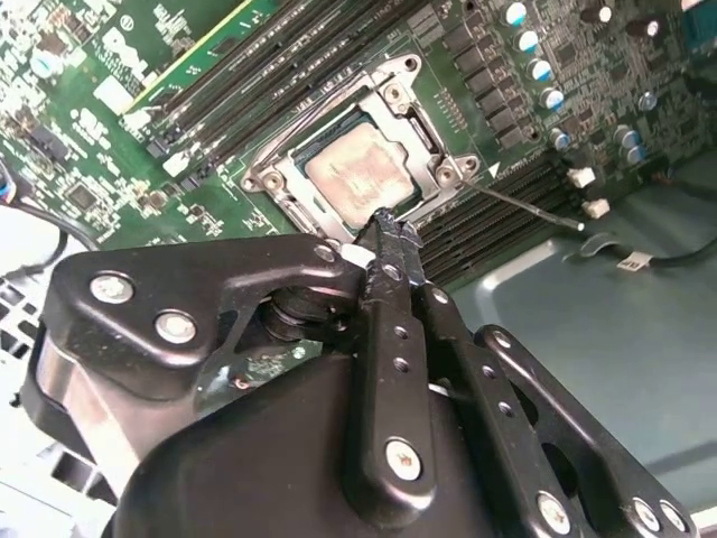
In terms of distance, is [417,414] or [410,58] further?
[410,58]

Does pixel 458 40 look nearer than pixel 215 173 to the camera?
Yes

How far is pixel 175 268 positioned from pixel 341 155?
13.8cm

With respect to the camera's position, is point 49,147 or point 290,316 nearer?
point 290,316

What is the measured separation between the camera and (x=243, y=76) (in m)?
0.192

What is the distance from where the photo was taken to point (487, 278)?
25.3cm

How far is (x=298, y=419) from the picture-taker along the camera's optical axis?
0.227ft

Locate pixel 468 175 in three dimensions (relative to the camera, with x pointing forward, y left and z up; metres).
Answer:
(0.220, -0.056, 0.045)

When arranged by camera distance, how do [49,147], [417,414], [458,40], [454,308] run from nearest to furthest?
[417,414], [454,308], [458,40], [49,147]

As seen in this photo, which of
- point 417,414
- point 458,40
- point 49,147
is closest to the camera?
point 417,414

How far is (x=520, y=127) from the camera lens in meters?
0.209

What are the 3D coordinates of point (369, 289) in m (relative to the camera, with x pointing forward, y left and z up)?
(0.108, -0.003, -0.006)

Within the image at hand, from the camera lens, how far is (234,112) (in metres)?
0.200

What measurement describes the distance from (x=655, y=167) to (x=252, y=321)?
0.219 metres

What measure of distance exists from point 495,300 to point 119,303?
20.6 centimetres

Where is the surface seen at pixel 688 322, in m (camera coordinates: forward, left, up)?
(0.169, -0.128, -0.021)

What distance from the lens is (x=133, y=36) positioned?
0.608 ft

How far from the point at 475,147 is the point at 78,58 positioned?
18.2cm

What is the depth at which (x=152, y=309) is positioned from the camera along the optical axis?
0.232 feet

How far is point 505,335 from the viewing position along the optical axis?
0.117 m

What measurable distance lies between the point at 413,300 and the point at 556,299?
126mm

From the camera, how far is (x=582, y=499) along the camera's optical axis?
86mm

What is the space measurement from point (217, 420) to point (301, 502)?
0.055ft
